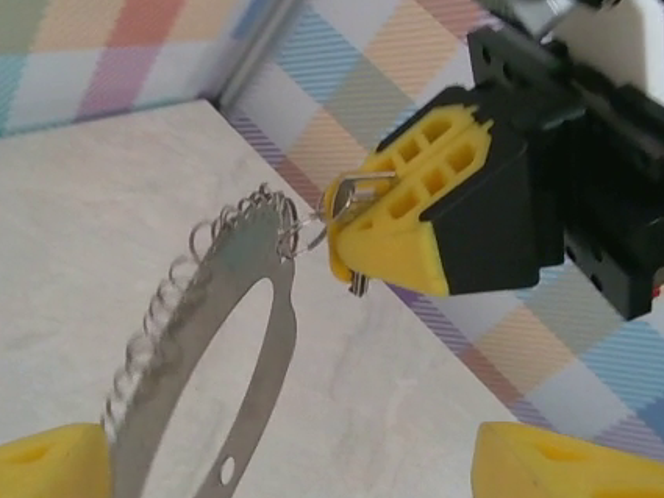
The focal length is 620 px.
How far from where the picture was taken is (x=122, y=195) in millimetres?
575

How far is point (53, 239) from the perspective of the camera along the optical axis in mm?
493

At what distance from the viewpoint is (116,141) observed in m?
0.622

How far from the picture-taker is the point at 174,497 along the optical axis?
41.5 cm

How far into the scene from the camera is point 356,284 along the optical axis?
231 mm

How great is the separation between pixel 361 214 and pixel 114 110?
0.549 metres

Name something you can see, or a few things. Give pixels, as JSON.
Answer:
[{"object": "keyring", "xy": [274, 362]}]

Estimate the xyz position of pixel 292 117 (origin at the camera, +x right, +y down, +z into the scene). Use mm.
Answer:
(-53, -177, 821)

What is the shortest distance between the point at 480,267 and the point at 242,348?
367 mm

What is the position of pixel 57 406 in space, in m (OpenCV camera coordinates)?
(-0.186, 0.107, 0.404)

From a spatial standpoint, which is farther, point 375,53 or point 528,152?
point 375,53

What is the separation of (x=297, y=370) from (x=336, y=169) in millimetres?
335

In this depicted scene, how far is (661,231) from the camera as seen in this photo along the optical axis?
183 mm

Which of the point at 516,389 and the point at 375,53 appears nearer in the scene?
the point at 375,53

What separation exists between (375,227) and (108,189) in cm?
43.2

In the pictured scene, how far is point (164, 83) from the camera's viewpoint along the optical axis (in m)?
0.717

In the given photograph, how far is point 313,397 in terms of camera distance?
55.5cm
